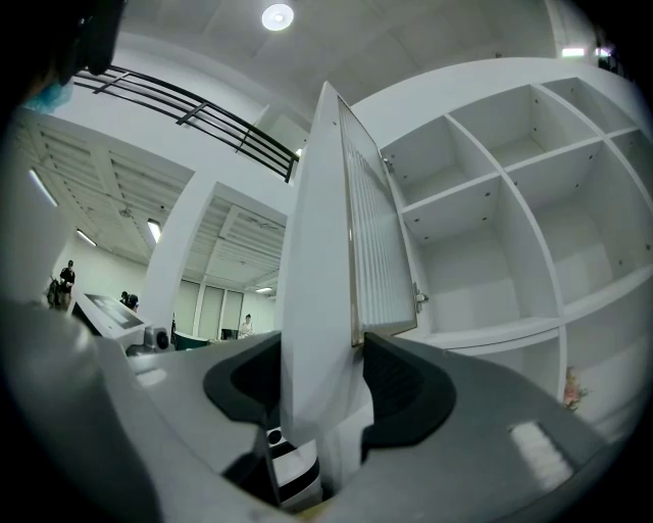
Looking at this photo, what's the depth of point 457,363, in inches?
1.7
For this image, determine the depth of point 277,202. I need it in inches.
59.3
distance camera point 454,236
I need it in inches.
17.1
